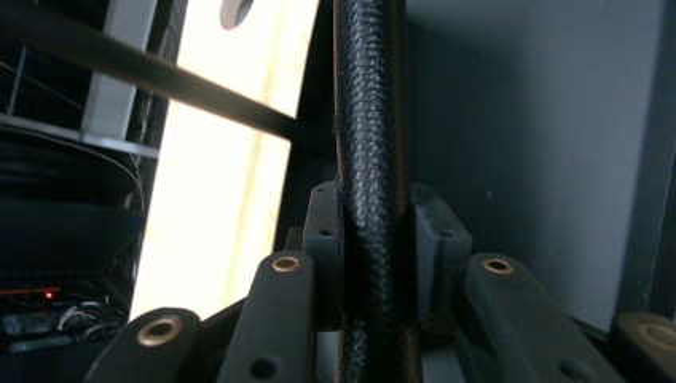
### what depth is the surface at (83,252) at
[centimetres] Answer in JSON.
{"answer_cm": 139.8}

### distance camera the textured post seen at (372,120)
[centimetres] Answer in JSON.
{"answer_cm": 9.4}

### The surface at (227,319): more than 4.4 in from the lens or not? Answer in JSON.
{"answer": false}

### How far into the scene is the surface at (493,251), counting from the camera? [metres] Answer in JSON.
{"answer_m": 0.149}

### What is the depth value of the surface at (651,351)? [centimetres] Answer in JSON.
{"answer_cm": 5.4}

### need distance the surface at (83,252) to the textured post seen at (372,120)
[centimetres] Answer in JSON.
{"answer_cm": 169.3}

